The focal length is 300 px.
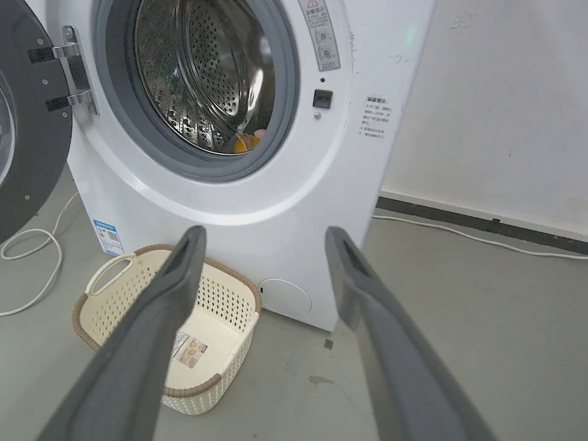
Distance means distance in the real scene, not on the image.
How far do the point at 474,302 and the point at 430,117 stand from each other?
0.50 m

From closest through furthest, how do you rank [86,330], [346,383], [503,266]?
[86,330], [346,383], [503,266]

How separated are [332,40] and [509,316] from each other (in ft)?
2.48

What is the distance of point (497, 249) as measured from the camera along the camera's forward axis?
0.95 m

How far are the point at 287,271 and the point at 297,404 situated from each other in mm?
243

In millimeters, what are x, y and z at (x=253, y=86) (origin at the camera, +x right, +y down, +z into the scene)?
(-110, -360, 793)

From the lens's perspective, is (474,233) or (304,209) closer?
(304,209)

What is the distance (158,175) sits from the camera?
55.0 centimetres

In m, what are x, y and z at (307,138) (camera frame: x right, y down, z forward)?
(0.018, -0.115, 0.426)

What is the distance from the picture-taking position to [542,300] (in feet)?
2.65

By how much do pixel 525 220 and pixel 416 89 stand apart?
0.51 meters

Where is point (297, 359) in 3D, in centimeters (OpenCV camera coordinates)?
(0.7, 28.5, 61.8)

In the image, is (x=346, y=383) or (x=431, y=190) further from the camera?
(x=431, y=190)

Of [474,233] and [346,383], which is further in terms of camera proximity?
[474,233]

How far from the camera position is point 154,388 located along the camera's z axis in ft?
0.20

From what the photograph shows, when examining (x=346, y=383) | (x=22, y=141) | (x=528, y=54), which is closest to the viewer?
(x=22, y=141)

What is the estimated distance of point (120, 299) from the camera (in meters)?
0.57

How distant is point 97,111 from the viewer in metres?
0.50

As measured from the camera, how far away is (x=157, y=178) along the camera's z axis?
554 mm

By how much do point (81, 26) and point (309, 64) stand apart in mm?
368

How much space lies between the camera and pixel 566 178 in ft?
2.85

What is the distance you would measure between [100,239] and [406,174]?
903 millimetres

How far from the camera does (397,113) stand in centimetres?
35.9
